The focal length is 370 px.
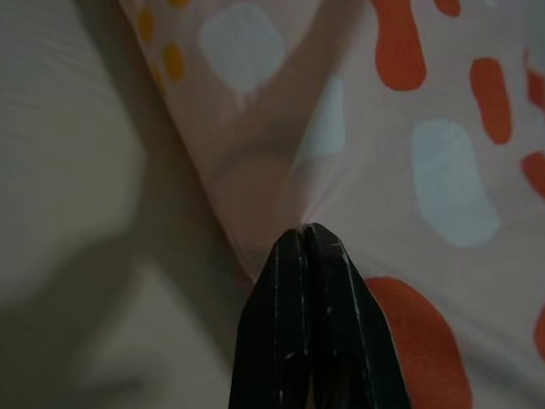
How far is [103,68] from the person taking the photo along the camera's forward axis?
204mm

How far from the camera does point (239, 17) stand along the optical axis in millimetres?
148

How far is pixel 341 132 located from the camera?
0.129 meters

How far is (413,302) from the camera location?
0.379ft

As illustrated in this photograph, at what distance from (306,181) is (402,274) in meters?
0.044

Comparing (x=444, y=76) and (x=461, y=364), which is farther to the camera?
(x=444, y=76)

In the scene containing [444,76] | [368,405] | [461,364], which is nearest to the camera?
[368,405]

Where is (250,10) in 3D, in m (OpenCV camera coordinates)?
(-0.009, -0.078, 0.148)

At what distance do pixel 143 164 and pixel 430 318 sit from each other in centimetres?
15.2

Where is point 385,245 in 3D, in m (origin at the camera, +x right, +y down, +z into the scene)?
(0.038, 0.014, 0.125)

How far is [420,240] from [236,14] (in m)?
0.113

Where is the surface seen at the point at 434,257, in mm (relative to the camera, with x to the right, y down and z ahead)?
(57, 19, 130)

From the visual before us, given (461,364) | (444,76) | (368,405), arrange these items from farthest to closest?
1. (444,76)
2. (461,364)
3. (368,405)

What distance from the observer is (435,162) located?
0.146m

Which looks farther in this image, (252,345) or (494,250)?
(494,250)

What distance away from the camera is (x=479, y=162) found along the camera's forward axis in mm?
159

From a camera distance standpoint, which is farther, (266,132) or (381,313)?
(266,132)

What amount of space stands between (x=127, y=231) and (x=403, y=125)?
13.4 centimetres

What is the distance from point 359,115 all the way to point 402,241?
0.047 meters

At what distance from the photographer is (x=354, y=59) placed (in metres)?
0.135

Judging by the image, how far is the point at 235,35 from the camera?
0.484 ft

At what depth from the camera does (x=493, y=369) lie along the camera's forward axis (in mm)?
116

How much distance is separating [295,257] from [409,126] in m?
0.086
